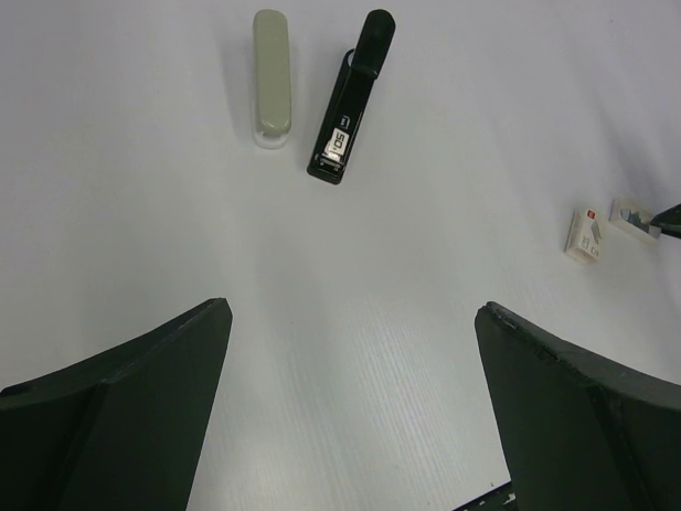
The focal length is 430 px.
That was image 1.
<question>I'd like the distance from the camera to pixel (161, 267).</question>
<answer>32.7 centimetres.</answer>
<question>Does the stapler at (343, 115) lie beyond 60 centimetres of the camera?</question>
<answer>No.</answer>
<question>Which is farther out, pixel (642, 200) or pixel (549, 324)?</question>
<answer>Pixel (642, 200).</answer>
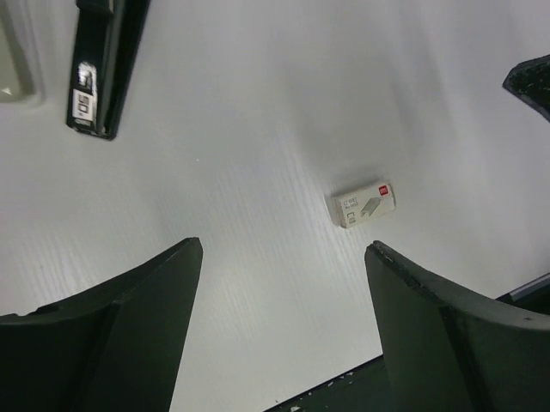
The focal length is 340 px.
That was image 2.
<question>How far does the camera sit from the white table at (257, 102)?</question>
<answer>30.5 centimetres.</answer>
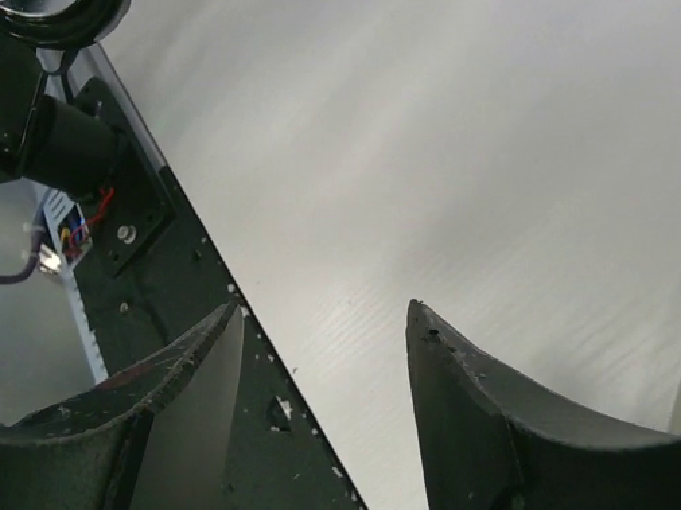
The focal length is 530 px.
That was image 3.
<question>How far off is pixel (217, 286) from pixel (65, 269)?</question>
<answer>17.3 centimetres.</answer>
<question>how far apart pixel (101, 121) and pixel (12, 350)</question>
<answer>20.2 centimetres.</answer>
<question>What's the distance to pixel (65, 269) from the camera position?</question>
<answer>42.2 centimetres.</answer>
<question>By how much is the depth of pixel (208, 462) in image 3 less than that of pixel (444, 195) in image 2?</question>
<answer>24.1 centimetres.</answer>
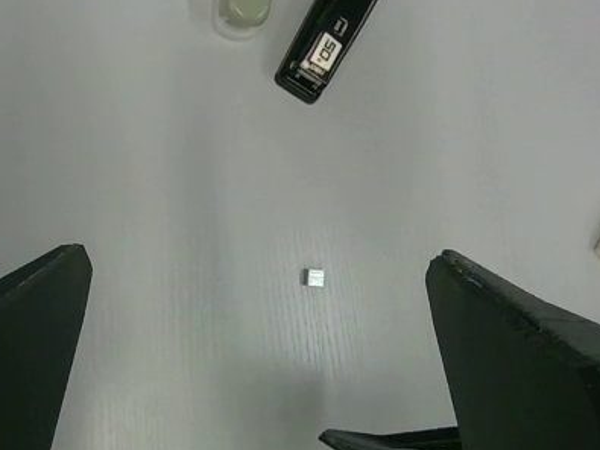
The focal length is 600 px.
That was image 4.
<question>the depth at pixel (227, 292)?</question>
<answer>36.0 centimetres.</answer>
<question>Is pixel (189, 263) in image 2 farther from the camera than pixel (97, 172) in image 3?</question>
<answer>No.</answer>
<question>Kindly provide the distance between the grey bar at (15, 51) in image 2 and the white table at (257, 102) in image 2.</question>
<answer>18.4 centimetres.</answer>
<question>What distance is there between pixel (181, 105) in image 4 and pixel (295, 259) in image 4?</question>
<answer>11.9 centimetres.</answer>
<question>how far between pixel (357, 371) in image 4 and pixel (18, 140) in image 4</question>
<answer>24.9 centimetres.</answer>
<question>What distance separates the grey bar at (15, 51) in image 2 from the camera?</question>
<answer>24.0 centimetres.</answer>
